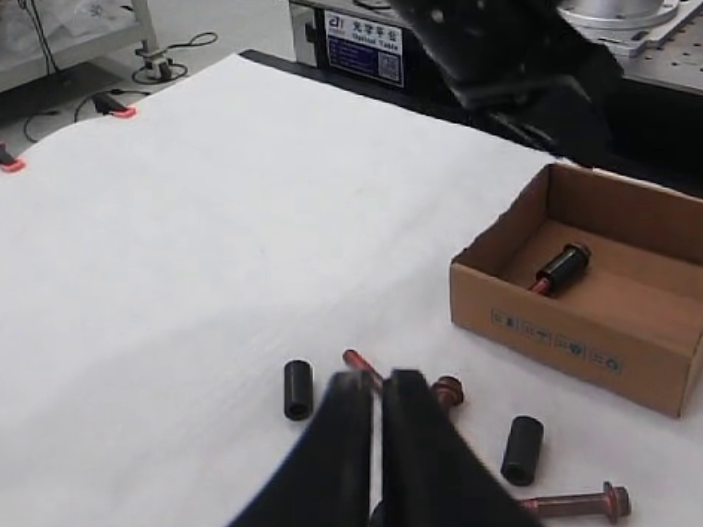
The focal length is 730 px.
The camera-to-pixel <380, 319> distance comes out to 0.504 m.
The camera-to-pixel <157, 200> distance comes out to 0.657 m.
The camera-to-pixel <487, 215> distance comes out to 0.589 m.
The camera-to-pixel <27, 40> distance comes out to 2.610 m.
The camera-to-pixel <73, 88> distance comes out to 2.811 m.
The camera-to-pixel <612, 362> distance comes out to 0.419 m.
